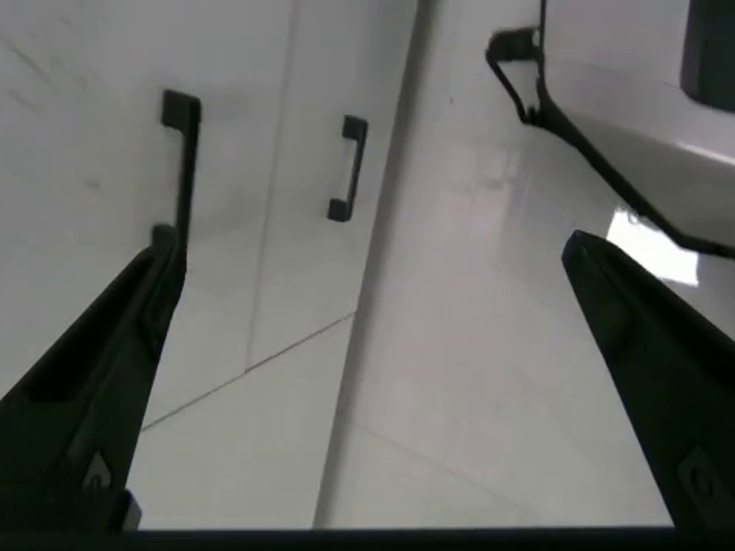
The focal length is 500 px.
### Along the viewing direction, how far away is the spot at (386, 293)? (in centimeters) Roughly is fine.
61cm

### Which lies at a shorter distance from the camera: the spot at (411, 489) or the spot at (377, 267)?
The spot at (377, 267)

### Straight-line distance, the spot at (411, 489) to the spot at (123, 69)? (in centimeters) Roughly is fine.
70cm

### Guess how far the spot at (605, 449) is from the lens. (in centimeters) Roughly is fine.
63cm

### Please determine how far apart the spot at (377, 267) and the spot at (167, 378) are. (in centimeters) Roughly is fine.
30cm

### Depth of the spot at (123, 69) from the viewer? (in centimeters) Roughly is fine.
26cm

